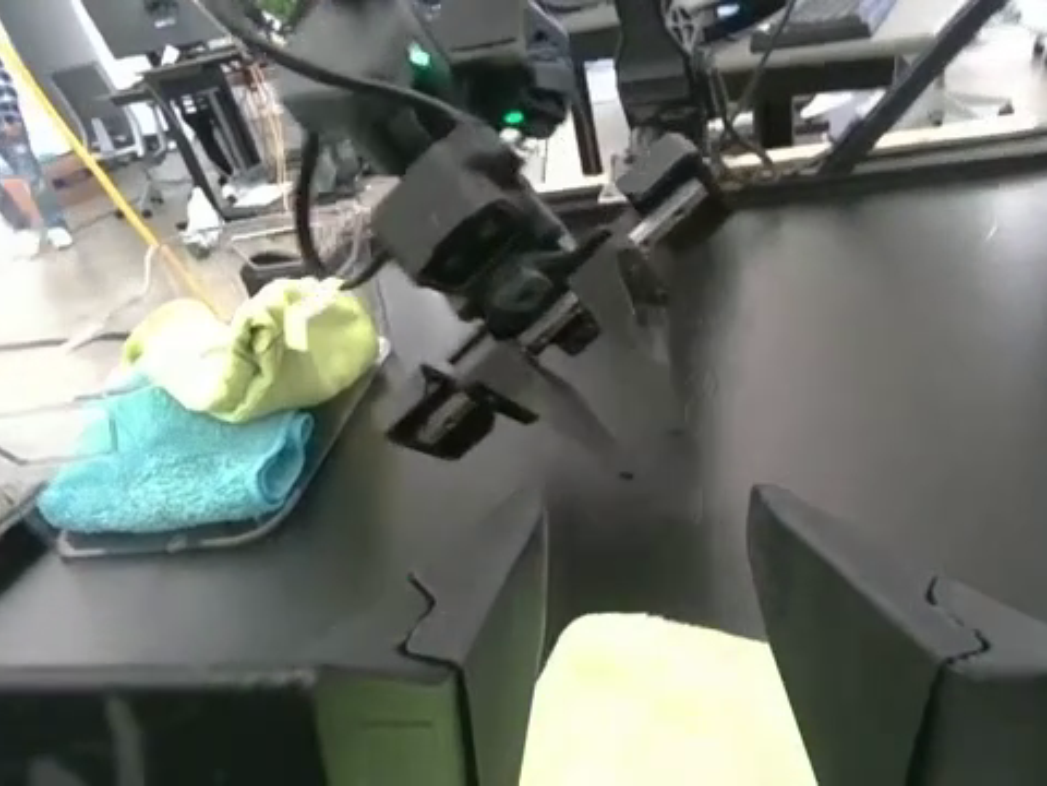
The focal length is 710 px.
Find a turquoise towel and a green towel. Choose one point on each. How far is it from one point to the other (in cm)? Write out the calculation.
Turquoise towel: at (195, 470), depth ≈ 38.6 cm
Green towel: at (267, 363), depth ≈ 40.1 cm
Offset across the image ≈ 6.8 cm
Depth offset = 40.1 - 38.6 = 1.5 cm
Distance = √(offset across the image² + depth offset²) = √(6.8² + 1.5²) = 7.0 cm
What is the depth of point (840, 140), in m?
0.657
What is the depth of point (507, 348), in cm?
31.0
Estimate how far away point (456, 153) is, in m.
0.276
